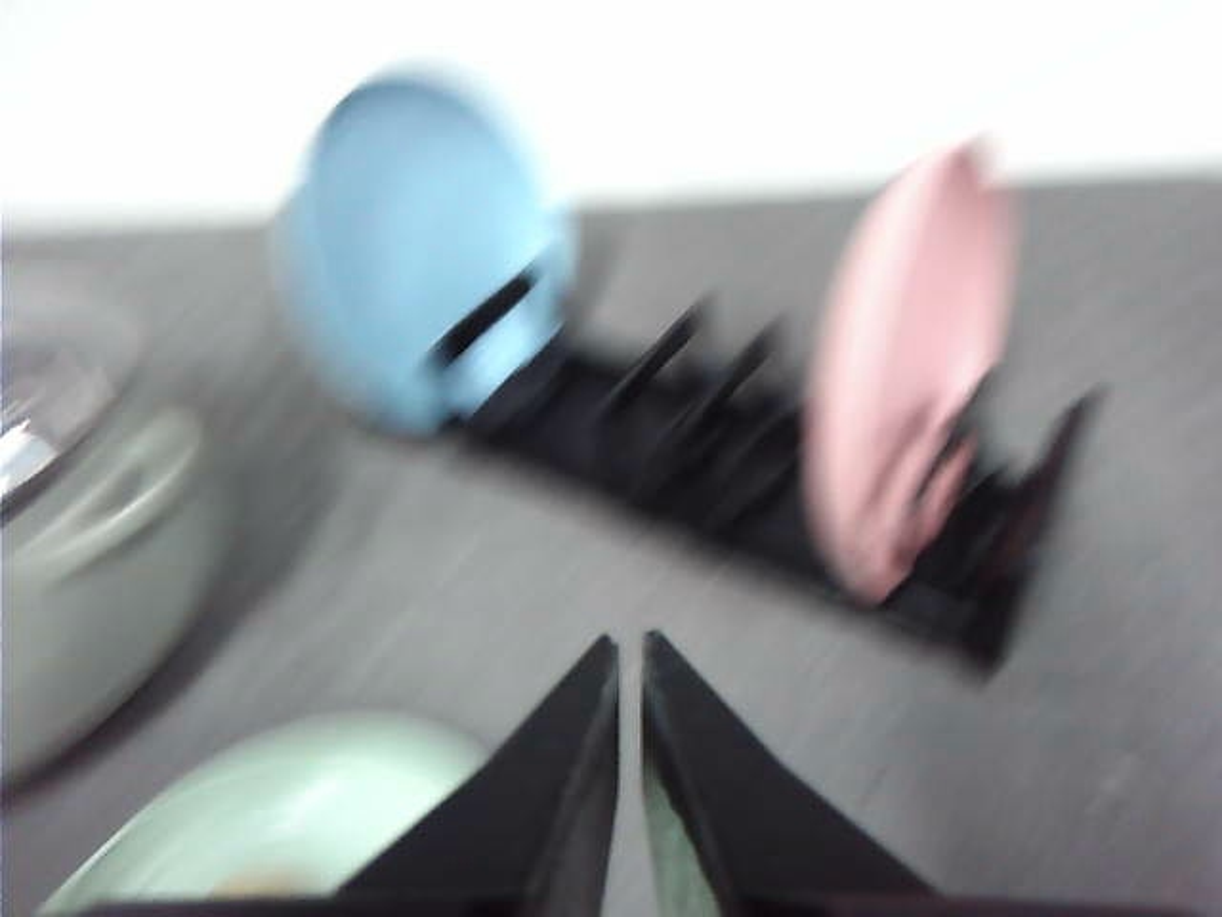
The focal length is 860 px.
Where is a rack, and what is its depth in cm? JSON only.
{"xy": [764, 488], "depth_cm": 48.2}
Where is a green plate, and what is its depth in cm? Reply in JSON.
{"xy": [287, 810], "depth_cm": 36.0}
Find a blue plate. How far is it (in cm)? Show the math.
Location: (422, 249)
Edge pixels: (313, 141), (518, 368)
Size in the image = sqrt((518 - 313)**2 + (368 - 141)**2) = 306 px
True size ~ 18.0 cm
Depth = focal length * true size / size in the image = 860 * 18.0 / 306 = 50.6 cm
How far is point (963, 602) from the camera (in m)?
0.42
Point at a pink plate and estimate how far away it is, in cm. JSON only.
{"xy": [907, 363], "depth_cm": 44.7}
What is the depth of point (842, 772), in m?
0.37
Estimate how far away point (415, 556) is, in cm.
48.3
